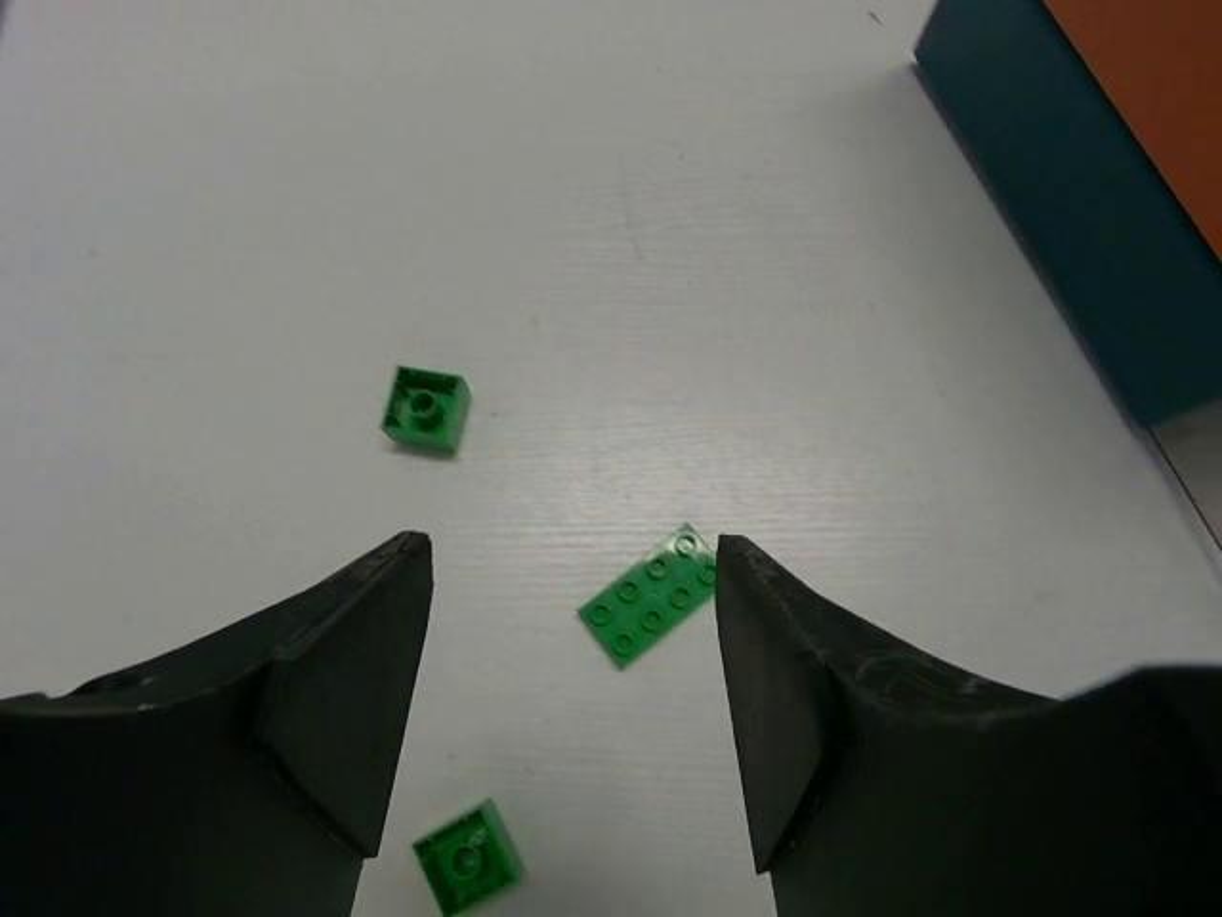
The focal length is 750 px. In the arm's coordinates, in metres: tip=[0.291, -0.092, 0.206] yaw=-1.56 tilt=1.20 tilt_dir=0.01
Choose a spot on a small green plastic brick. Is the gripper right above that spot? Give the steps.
Small green plastic brick: pixel (634, 612)
Spot straight below the gripper: (589, 638)
Offset right in the image ≈ 0.019 m
Offset up in the image ≈ 0.011 m
Image right, in the arm's axes = (cos(yaw), sin(yaw)) = (cos(-1.56), sin(-1.56)) = (0.011, -1.000)
Image up, in the arm's axes = (-sin(yaw), cos(yaw)) = (1.000, 0.011)
Move = offset right × image right + offset up × image up = 0.019 × (0.011, -1.000) + 0.011 × (1.000, 0.011) = (0.011, -0.019) m
Goal = tip + move = (0.291, -0.092) + (0.011, -0.019) = (0.302, -0.111) m
Length of the move = √(0.011² + (-0.019)²) = 0.022 m
Lined up (within 0.02 m)? 0.022 ≥ 0.02, so no
